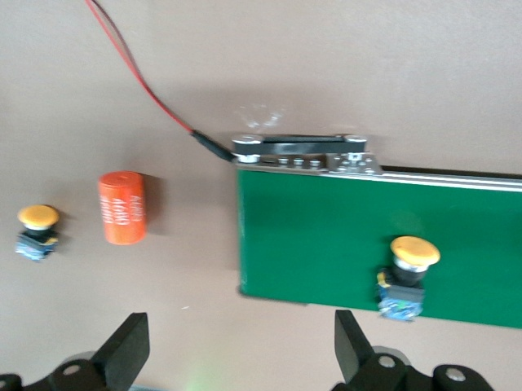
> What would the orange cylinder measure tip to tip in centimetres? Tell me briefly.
At its longest, the orange cylinder measures roughly 8.8 centimetres.
